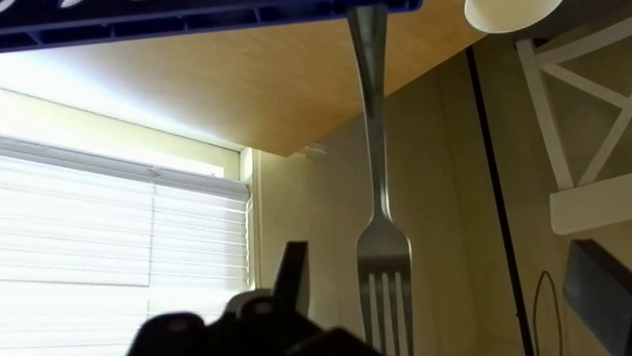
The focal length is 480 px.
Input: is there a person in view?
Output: No, nobody is visible.
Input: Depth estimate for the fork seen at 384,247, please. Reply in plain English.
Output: The camera depth at the fork seen at 384,247 is 9 inches.
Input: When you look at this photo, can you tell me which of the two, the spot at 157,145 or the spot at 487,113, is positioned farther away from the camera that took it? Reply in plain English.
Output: Checking the spot at 157,145 against the spot at 487,113, the farther from the camera turns out to be the spot at 487,113.
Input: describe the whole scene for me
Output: A metal fork hangs tines-down in the middle of the view, with its handle end at a dark blue plastic edge along the top. A light wood-toned surface is behind it at the top, and a bright window with white blinds is on the left. Dark gripper parts show at the bottom and right edges, and there's a white frame with crossed slats at the upper right.
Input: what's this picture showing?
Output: A wrist or gripper camera view of a metal fork pointing tines-down in a room with a bright, blind-covered window.
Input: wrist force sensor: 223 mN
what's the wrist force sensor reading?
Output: 223 mN
